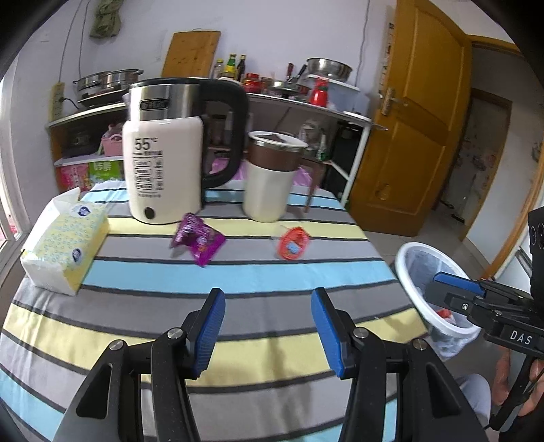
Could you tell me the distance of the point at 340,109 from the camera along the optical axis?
985 millimetres

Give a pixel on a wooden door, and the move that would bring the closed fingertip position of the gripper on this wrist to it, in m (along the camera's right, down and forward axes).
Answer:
[418,119], offset (0.921, -0.769, 0.762)

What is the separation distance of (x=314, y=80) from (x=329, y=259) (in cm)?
101.4

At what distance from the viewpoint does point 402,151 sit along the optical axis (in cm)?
103.9

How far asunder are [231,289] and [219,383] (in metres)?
0.11

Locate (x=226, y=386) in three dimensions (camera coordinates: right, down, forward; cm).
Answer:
(-3.6, 12.7, 14.3)

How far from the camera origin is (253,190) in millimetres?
315

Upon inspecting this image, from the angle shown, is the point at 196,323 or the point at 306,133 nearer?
the point at 196,323

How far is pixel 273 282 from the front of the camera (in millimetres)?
248

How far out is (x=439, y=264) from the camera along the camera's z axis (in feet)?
1.23

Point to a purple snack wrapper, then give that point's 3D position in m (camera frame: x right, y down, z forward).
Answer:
(200, 239), at (-0.084, 0.003, 0.245)

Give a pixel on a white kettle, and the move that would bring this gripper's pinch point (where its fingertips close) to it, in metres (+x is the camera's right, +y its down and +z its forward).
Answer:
[163, 163], offset (-0.145, -0.136, 0.115)

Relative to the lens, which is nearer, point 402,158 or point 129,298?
point 129,298

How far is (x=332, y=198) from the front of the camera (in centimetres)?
48.4

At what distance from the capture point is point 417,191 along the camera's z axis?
48.29 inches

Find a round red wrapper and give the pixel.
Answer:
[292, 243]

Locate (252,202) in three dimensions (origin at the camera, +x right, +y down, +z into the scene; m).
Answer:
(-0.028, -0.056, 0.331)

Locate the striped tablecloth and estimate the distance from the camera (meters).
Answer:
(238, 272), 0.252 meters

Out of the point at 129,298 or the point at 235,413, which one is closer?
the point at 235,413

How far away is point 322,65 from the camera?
0.82m

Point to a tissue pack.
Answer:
(64, 248)

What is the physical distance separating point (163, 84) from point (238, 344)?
317mm

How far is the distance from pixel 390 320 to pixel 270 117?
1.30 m
